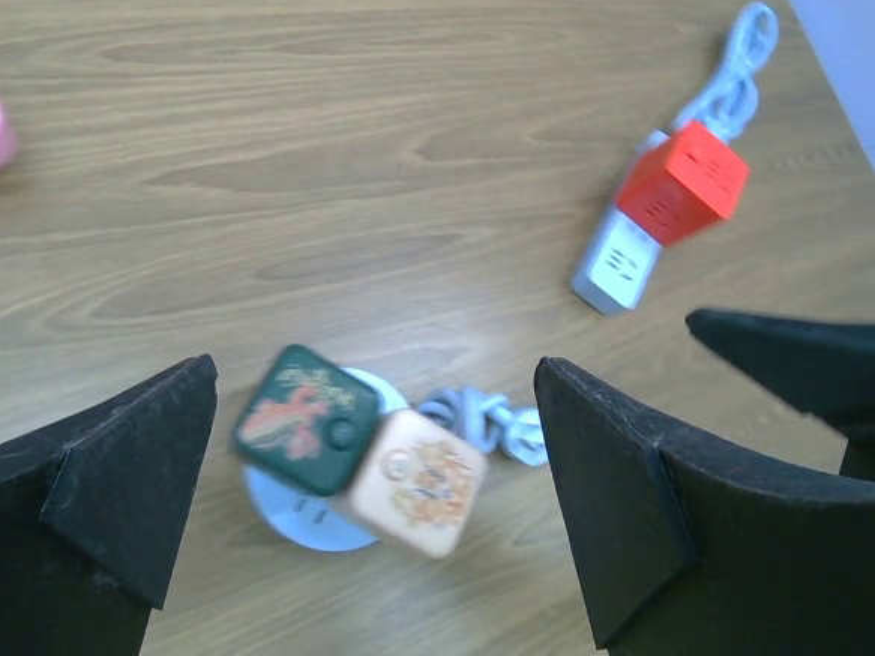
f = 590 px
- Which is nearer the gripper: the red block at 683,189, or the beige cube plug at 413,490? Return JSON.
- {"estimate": "beige cube plug"}
